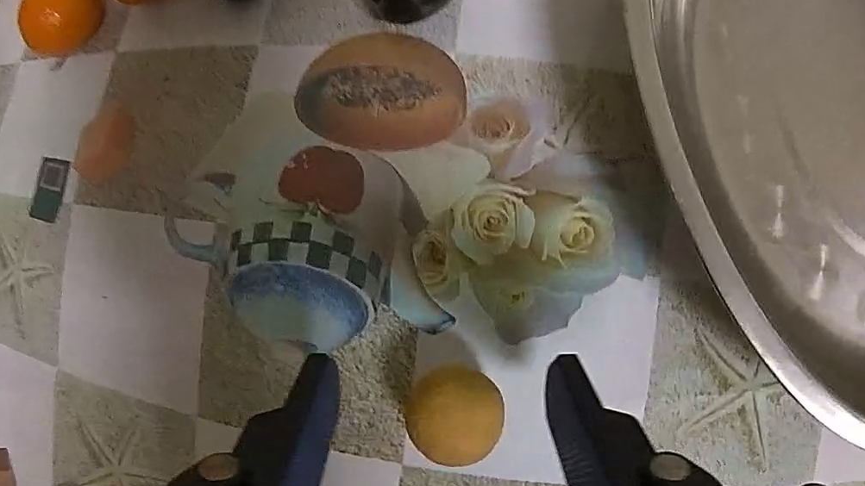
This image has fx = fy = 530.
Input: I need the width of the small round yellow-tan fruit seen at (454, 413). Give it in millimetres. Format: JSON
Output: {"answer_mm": 25}
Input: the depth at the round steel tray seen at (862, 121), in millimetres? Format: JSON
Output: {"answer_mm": 140}
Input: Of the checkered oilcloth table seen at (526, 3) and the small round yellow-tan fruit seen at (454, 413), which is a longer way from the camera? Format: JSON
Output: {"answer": "checkered oilcloth table"}
